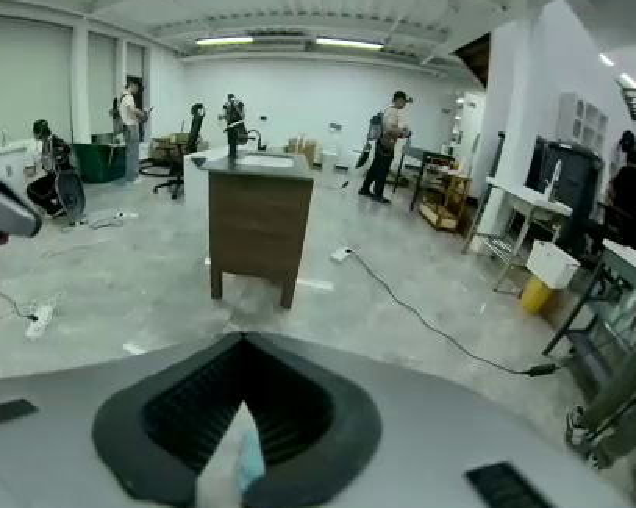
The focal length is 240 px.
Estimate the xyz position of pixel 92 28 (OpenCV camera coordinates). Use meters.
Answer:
(-3.319, -3.586, 1.576)

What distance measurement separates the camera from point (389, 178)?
493.1cm

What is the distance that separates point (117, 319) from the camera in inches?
36.68

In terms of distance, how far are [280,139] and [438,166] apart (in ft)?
11.75

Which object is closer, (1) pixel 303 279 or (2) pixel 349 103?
(1) pixel 303 279

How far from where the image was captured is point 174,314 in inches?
42.75

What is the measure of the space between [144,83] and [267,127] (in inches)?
119.09

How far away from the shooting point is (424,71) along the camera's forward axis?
165.31 inches

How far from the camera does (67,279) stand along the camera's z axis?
0.98 metres

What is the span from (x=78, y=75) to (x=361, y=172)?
18.839 ft

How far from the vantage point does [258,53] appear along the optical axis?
391.6 centimetres

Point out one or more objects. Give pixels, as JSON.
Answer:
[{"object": "dustpan", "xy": [238, 463]}]

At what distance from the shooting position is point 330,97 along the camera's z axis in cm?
470.1

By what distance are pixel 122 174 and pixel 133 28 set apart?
112.98 inches

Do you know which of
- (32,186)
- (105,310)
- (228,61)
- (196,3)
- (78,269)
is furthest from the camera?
(228,61)

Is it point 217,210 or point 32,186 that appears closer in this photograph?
point 217,210

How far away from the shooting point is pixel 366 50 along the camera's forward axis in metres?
4.04

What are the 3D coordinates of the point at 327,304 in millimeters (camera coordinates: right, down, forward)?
(60, 298, 1453)
